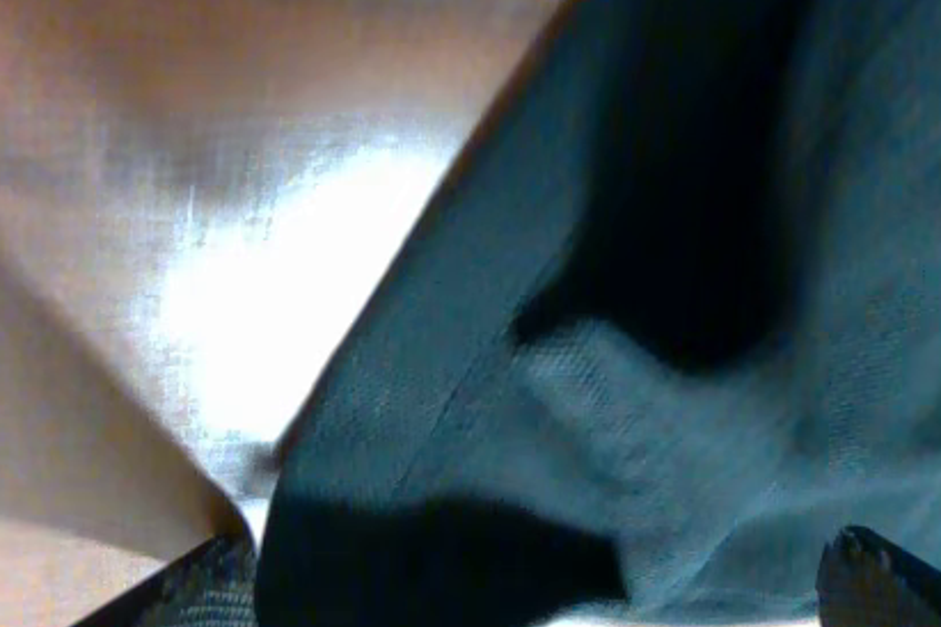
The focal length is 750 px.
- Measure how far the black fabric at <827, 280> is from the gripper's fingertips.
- 2.0 in.
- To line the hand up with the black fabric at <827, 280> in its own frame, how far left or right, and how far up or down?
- Right 1.4 in, up 1.4 in.
